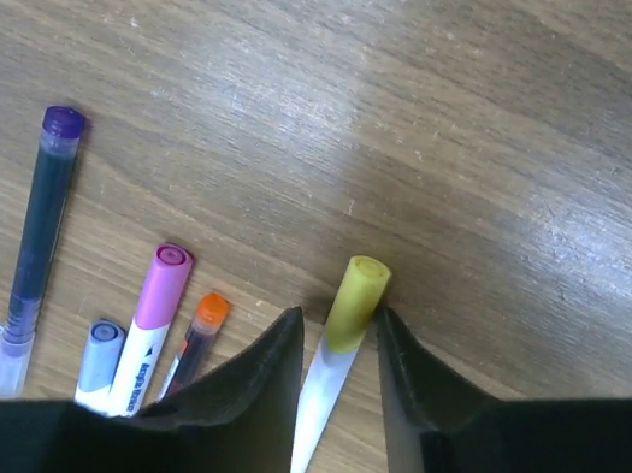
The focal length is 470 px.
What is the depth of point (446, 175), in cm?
12.4
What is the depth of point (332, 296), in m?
0.15
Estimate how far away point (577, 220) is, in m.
0.12
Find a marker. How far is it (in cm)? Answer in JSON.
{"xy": [365, 279], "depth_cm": 13.5}
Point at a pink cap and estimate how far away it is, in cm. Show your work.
Pixel: (167, 273)
Edge pixels: (145, 282), (180, 294)
Size in pixels = √((180 - 145)² + (294 - 282)²) = 37 px
Physical size ≈ 1.1 cm
Distance = focal length × physical size / size in pixels = 470 × 1.1 / 37 = 14.0 cm
